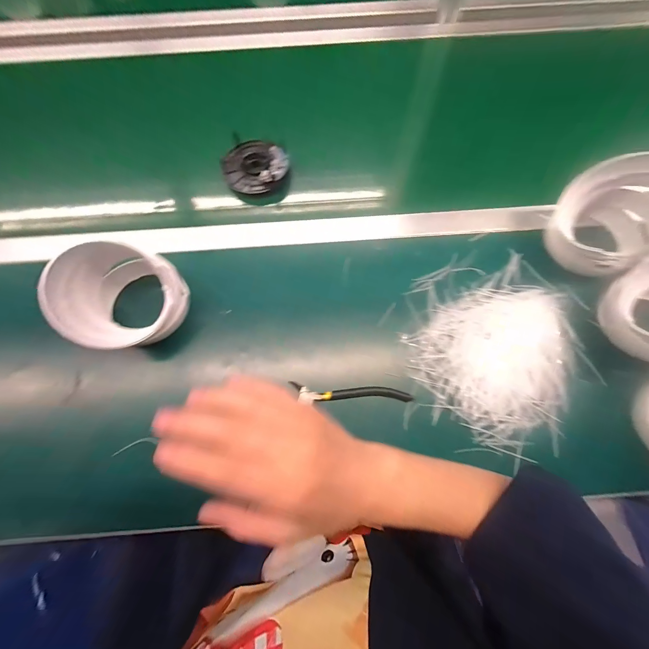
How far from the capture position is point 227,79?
0.943 meters

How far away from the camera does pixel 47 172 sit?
1.055m

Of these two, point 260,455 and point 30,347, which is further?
point 30,347

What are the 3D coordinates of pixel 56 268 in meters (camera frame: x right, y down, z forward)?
(-0.281, -0.058, 0.298)

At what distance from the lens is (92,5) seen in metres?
0.885

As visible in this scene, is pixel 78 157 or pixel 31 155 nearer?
pixel 31 155

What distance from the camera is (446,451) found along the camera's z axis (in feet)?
1.103

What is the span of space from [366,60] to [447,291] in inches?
37.18

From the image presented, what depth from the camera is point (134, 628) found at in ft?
1.614

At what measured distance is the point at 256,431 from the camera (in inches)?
6.11

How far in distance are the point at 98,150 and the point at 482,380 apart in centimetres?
155.2

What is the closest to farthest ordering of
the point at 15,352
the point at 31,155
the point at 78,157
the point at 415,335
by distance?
the point at 415,335, the point at 15,352, the point at 31,155, the point at 78,157

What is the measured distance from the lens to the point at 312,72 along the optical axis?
2.916 ft

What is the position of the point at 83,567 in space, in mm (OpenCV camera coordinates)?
(-335, 338, 394)

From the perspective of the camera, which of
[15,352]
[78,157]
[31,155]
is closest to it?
[15,352]

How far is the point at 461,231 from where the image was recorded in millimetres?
420

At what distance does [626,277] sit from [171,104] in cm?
135.4

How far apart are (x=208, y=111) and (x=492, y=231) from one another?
1094 millimetres

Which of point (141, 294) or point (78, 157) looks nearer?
point (141, 294)

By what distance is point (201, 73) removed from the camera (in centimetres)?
90.9

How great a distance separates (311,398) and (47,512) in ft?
1.146

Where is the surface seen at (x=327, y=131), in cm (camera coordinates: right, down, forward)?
(1.1, -68.3, 100.2)

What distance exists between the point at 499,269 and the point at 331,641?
0.433 meters
